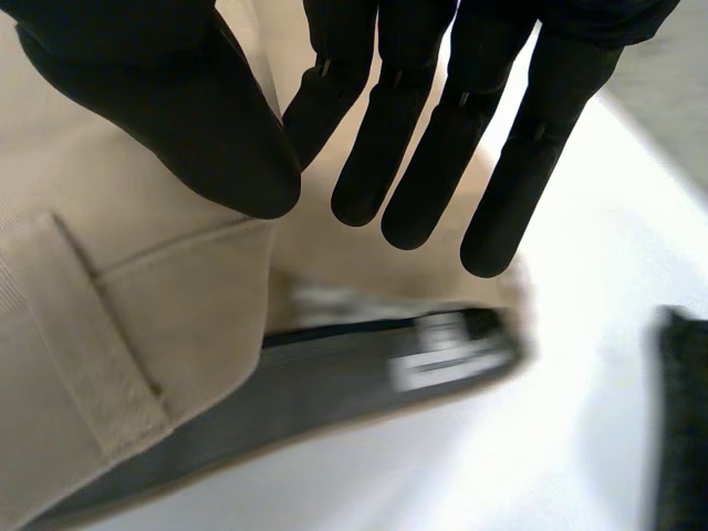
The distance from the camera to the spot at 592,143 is 19 in.
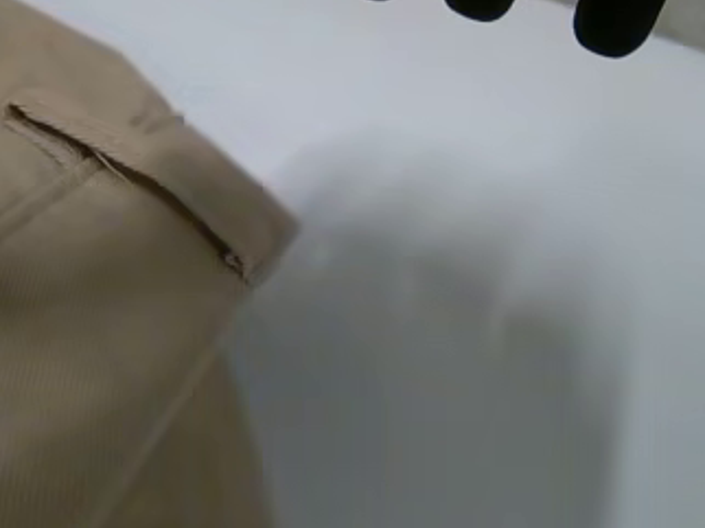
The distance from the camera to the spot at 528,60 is 16 in.
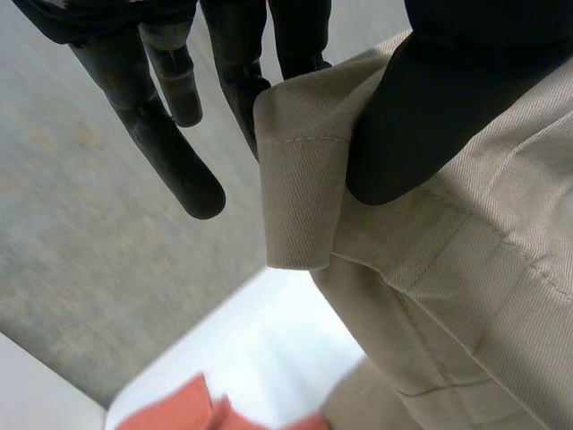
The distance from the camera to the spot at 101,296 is 26 in.
